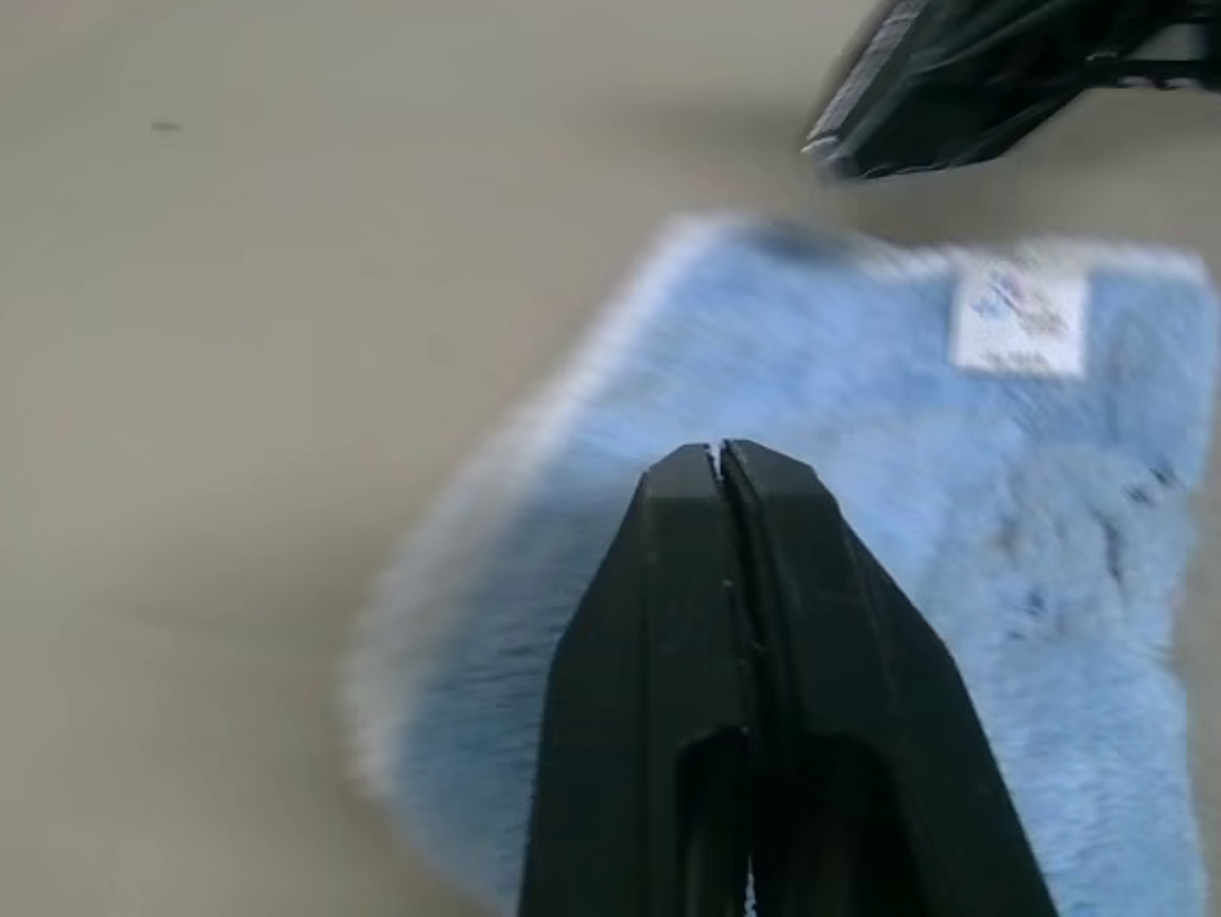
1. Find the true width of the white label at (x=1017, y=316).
2.4 centimeters.
